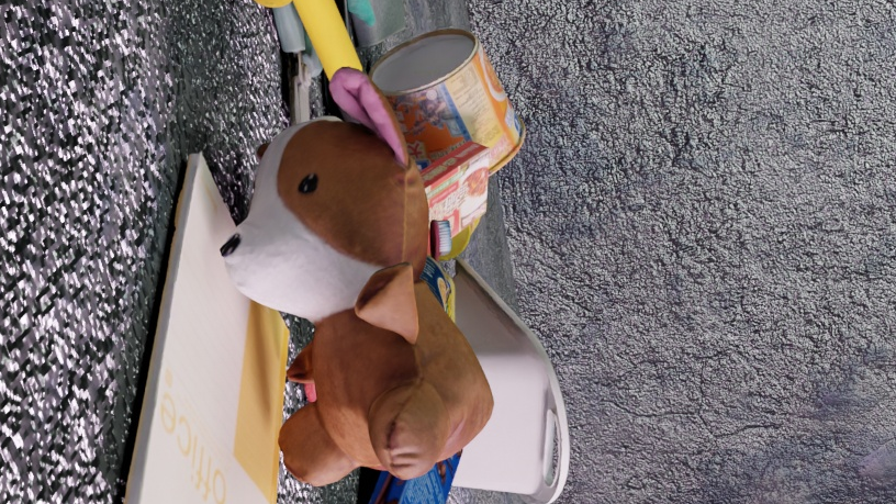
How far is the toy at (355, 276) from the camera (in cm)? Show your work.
Opposite edges: (331, 78), (455, 455)
Actual size: about 20.3 cm
Size in pixels = sqrt((455 - 331)^2 + (455 - 78)^2) = 397 px
Focal length: about 1010 px
Distance from the camera = focal length * actual size / size in pixels = 1010 * 20.3 / 397 = 51.6 cm
